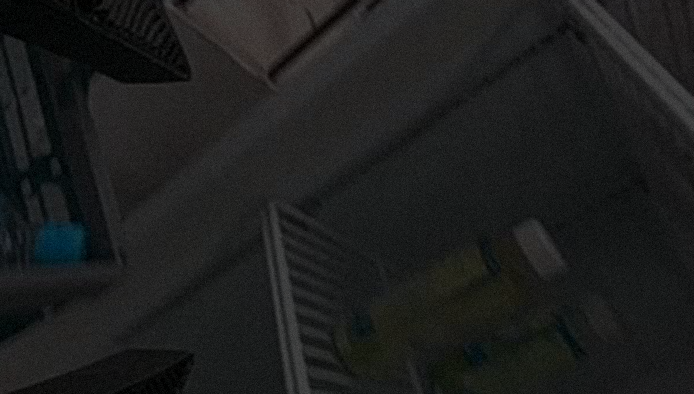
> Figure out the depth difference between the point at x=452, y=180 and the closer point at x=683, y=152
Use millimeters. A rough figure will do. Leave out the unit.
188
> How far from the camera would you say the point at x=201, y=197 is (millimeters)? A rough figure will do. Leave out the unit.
435
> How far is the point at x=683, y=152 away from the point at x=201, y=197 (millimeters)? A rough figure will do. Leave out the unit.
359
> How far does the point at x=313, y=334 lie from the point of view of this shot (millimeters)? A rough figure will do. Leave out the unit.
385
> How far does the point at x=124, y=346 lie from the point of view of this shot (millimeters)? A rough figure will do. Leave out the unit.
592
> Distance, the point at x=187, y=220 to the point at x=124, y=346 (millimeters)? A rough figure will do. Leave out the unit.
237
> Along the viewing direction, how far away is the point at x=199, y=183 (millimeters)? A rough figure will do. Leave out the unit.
428
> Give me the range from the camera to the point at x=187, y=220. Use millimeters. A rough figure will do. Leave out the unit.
453
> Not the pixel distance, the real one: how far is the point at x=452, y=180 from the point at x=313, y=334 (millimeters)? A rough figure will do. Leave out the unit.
210
